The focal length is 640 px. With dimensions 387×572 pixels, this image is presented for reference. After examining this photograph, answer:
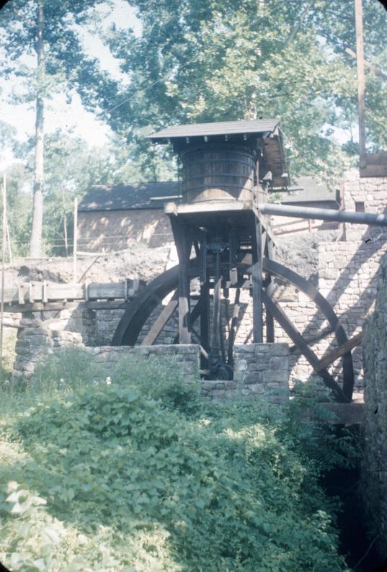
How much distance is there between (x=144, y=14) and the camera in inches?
906

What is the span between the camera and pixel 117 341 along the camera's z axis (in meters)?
13.7

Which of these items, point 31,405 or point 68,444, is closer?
point 68,444

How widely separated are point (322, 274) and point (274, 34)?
9000 millimetres

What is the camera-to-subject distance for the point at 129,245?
79.0ft

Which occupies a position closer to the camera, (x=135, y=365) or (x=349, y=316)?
(x=135, y=365)

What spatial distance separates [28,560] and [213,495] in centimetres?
241

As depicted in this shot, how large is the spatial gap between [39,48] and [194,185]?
47.4 ft

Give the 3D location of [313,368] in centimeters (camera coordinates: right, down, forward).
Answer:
(252, 173, 1337)

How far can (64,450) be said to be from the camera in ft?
20.9

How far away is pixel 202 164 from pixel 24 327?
15.0ft

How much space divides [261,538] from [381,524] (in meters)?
2.09

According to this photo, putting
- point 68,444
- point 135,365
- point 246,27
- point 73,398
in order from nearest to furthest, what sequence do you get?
point 68,444 → point 73,398 → point 135,365 → point 246,27

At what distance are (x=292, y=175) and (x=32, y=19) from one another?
11.5m

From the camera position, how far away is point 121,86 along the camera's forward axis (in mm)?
24594

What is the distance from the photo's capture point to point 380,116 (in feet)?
71.2

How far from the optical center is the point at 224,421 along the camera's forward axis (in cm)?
890

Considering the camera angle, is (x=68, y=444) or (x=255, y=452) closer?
(x=68, y=444)

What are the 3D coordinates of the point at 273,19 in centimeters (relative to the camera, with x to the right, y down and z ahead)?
(261, -871, 2081)

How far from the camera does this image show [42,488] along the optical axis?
5539 mm

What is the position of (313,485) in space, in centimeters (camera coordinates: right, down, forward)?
(160, 266, 852)

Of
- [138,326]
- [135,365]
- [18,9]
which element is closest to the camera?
[135,365]

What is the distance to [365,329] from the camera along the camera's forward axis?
392 inches
